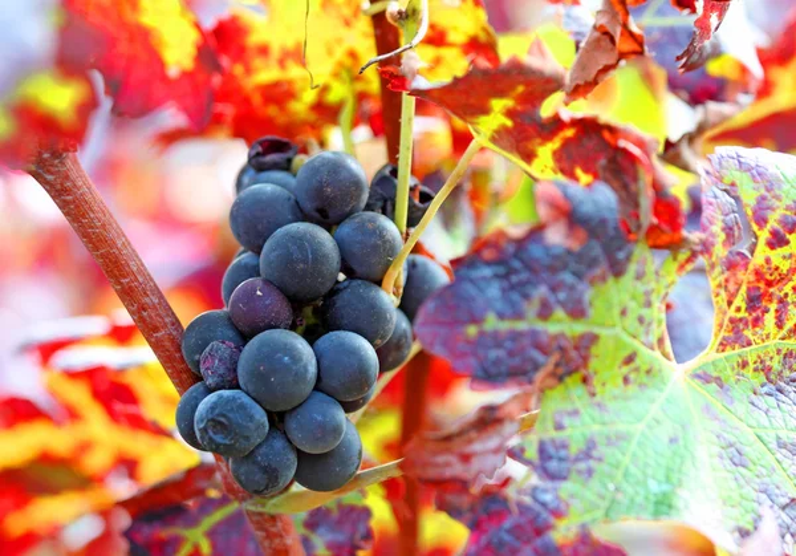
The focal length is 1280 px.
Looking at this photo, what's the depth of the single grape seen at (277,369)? 231 mm
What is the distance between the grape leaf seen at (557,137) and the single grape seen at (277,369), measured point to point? 76 mm
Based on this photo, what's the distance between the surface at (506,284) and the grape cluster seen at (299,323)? 42 mm
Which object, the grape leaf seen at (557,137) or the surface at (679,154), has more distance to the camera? The surface at (679,154)
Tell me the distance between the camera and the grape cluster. 249 mm
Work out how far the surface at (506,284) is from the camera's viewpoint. 235 mm
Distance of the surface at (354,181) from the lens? 247 mm
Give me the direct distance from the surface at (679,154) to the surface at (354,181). 102 mm
